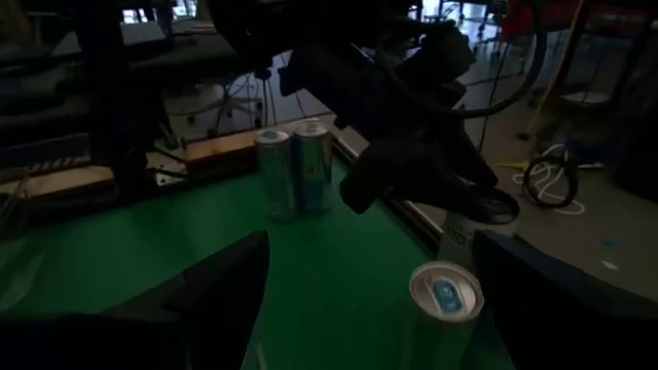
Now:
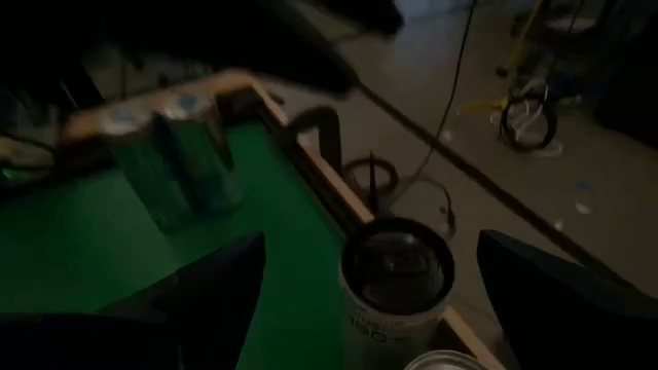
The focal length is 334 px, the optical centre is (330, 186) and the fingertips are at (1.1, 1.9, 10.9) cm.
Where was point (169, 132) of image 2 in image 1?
[298, 146]
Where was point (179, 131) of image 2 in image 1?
[304, 146]
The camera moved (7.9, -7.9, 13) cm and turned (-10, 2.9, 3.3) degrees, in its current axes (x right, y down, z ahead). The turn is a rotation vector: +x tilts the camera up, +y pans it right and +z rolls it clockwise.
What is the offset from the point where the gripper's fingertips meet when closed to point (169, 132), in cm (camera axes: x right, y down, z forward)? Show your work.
In image 1: (298, 146)
Lens distortion: small
With the camera's turn undone = (298, 146) rotated by (10, -2.9, -3.3) degrees = (275, 87)
Shift in x = 275 - 169 = 106 px
Pixels from centre = 275 - 330 = -55 px
Depth = (focal length × move right - pixels from centre × move ahead) / shift = (334 × 7.9 - (-55) × 13) / 106 = (2638.6 - (-715)) / 106 = 3353.6 / 106 = 31.6 cm
Right of the camera ≈ -15.5 cm
Down from the camera ≈ -5.2 cm
From the fingertips = (right, down, depth) - fingertips = (-15.5, -5.2, 31.6) - (1.1, 1.9, 10.9) = (-16.6, -7.1, 20.7) cm
If I closed now, would that point be between the fingertips? no
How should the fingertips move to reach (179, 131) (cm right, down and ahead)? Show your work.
In image 1: (304, 146)
Lens distortion: small
With the camera's turn undone = (304, 146) rotated by (10, -2.9, -3.3) degrees = (282, 87)
Shift in x = 282 - 179 = 103 px
Pixels from centre = 282 - 330 = -48 px
Depth = (focal length × move right - pixels from centre × move ahead) / shift = (334 × 7.9 - (-48) × 13) / 103 = (2638.6 - (-624)) / 103 = 3262.6 / 103 = 31.7 cm
Right of the camera ≈ -14.5 cm
Down from the camera ≈ -5.3 cm
From the fingertips = (right, down, depth) - fingertips = (-14.5, -5.3, 31.7) - (1.1, 1.9, 10.9) = (-15.6, -7.2, 20.8) cm
If I closed now, would that point be between the fingertips? no
